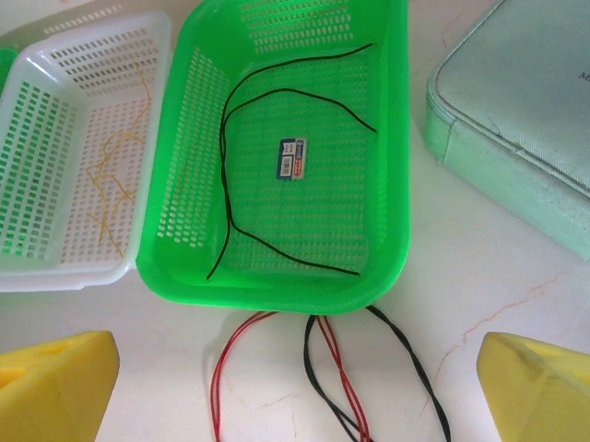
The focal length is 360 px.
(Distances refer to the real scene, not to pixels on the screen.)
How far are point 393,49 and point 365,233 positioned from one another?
0.19m

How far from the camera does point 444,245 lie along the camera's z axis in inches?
14.51

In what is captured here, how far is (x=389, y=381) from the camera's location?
1.138 feet

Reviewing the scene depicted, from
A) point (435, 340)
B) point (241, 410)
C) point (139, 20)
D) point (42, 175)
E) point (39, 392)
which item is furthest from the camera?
point (42, 175)

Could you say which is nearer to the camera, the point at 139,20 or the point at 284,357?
the point at 284,357

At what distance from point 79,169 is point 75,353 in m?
0.56

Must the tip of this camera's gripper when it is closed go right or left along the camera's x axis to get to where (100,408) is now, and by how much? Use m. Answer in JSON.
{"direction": "left", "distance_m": 0.049}

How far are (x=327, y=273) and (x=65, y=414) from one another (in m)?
0.33

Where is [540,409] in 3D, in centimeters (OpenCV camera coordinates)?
(5.0, 3.8, 7.3)

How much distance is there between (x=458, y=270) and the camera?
0.36 meters

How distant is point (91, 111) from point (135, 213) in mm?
317

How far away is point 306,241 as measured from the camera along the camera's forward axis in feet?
1.35

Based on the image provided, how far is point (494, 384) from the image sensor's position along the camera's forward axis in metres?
0.09

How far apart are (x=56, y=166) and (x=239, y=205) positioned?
0.30 meters

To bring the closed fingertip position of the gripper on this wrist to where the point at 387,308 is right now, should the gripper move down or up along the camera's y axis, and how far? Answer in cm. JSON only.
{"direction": "down", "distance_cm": 5.5}

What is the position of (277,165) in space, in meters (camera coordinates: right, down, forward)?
(-0.019, -0.069, 0.449)

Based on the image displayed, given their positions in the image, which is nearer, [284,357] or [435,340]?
[435,340]

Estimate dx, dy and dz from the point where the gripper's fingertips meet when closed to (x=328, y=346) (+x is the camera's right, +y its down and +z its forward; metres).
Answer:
(0.035, 0.094, 0.272)

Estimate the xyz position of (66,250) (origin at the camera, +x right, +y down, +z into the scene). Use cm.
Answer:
(-32.2, 4.1, 51.1)

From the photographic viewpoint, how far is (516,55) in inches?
12.31

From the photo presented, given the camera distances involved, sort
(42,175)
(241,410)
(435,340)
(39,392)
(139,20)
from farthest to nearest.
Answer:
1. (42,175)
2. (139,20)
3. (241,410)
4. (435,340)
5. (39,392)

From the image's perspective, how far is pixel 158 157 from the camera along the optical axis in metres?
0.39

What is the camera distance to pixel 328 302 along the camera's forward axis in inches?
11.48

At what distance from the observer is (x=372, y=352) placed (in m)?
0.36

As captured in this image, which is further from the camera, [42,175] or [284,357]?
[42,175]

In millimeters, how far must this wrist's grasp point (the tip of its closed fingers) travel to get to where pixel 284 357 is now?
310

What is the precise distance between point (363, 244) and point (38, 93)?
1.684 ft
